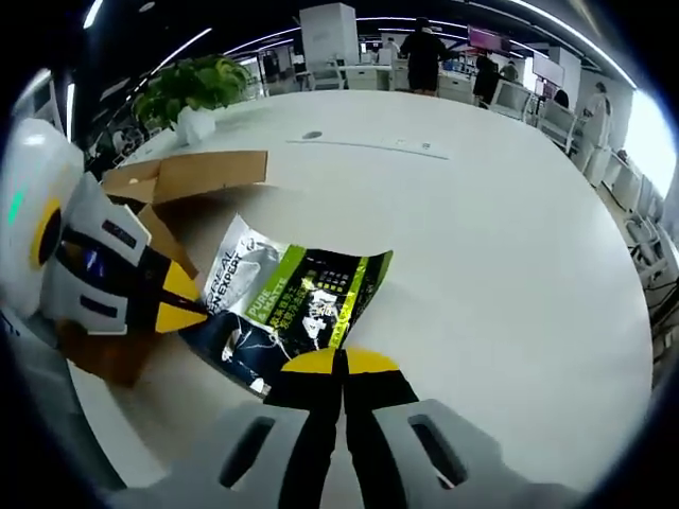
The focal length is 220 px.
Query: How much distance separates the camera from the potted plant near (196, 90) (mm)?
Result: 398 millimetres
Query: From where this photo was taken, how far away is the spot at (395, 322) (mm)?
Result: 147 millimetres
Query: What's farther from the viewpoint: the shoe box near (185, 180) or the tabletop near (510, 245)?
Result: the tabletop
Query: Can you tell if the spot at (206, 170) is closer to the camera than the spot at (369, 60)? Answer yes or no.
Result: yes
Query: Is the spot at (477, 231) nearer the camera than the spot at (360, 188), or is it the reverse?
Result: the spot at (477, 231)
